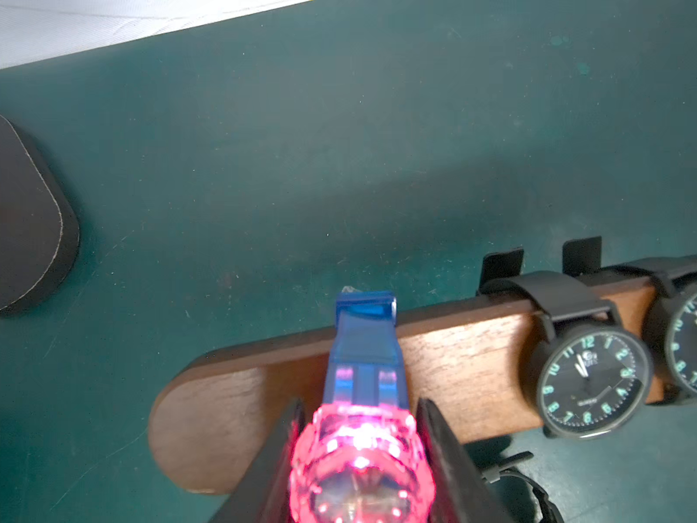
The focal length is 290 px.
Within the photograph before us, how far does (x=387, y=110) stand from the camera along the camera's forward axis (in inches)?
11.81

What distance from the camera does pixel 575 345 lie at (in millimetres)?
92

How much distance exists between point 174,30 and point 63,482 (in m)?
0.42

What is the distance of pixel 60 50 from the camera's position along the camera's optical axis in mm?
311

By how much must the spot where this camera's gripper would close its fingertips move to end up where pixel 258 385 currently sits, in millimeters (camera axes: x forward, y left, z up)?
(6, 34, 8)

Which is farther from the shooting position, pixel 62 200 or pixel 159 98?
pixel 159 98

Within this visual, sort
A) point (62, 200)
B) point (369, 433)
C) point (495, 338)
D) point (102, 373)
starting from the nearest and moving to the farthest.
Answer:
point (369, 433) → point (495, 338) → point (102, 373) → point (62, 200)

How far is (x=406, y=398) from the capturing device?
7.3 centimetres

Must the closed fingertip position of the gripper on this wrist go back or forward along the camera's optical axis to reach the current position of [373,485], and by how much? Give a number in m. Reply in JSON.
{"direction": "back", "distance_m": 0.037}

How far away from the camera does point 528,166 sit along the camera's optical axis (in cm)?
27.8

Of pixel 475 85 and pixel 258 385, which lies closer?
pixel 258 385

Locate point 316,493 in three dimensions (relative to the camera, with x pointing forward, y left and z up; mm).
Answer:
(61, 6, -44)

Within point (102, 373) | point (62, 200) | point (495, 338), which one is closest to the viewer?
point (495, 338)

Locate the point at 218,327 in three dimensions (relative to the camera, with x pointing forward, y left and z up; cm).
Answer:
(26.2, 11.3, -5.3)

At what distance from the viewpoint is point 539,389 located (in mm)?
95

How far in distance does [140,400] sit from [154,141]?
0.23 metres

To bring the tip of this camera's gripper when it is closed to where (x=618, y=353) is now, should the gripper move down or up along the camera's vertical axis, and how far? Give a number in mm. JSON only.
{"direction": "up", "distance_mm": 19}

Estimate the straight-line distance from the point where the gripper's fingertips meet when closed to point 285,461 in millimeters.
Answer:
35

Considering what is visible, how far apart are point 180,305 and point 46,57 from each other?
0.980 feet

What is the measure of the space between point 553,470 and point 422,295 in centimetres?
15.7

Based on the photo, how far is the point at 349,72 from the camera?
12.33 inches

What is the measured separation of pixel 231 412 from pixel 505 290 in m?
0.11

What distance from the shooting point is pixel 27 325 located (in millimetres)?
273

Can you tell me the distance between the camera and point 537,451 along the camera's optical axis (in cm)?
22.8

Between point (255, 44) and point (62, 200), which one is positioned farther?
point (255, 44)

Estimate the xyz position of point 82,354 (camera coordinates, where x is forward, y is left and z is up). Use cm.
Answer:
(26.4, 22.9, -7.5)

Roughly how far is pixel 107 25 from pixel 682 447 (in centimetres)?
63.1
